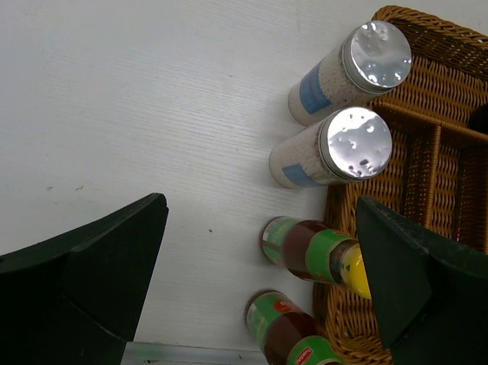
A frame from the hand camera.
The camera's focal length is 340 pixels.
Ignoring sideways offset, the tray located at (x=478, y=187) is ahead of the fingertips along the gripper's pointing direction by 0.17 meters.
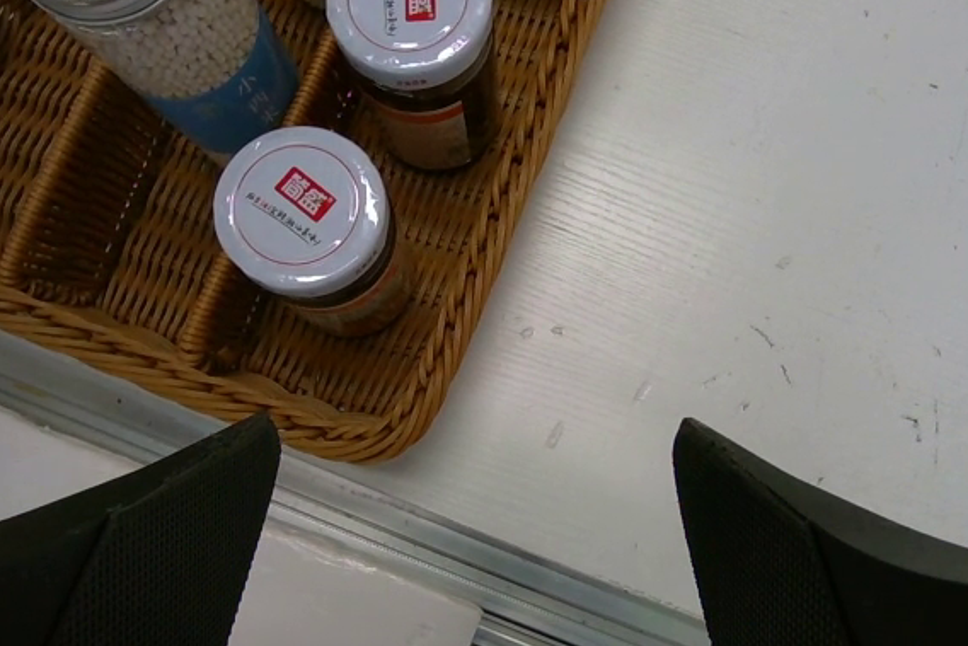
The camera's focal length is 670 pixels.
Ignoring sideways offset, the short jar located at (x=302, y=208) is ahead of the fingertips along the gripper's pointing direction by 0.11 meters.
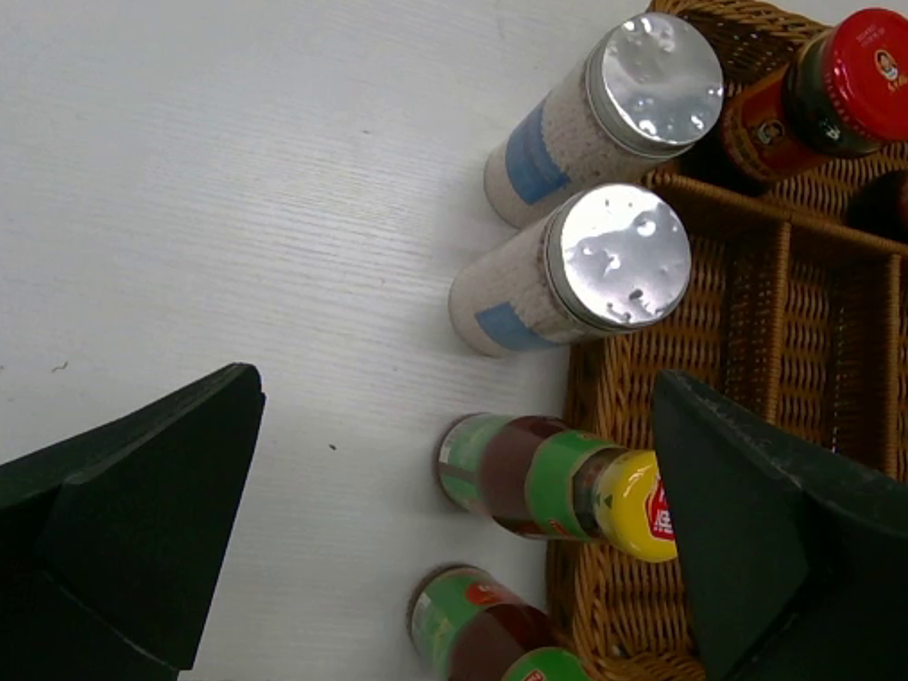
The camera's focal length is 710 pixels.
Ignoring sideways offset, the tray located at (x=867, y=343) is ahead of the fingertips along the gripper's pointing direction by 0.18 meters.
